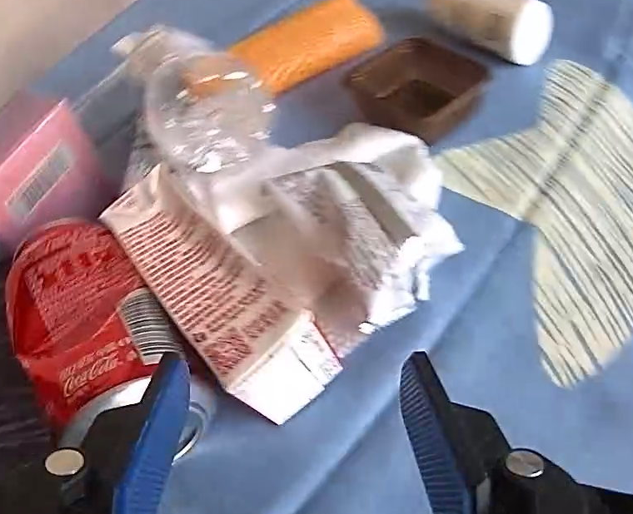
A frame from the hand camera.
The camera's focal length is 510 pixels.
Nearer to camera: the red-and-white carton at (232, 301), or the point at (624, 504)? It looks like the point at (624, 504) is nearer.
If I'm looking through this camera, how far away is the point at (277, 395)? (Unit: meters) The point at (277, 395) sits about 0.188 meters away.
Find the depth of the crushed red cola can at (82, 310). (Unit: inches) Its depth is about 7.5 inches.
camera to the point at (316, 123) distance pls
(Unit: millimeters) 327 millimeters.
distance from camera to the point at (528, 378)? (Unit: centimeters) That's 20.7 centimeters.
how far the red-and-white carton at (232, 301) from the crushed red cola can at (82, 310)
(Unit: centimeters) Straight line: 6.2 centimeters.
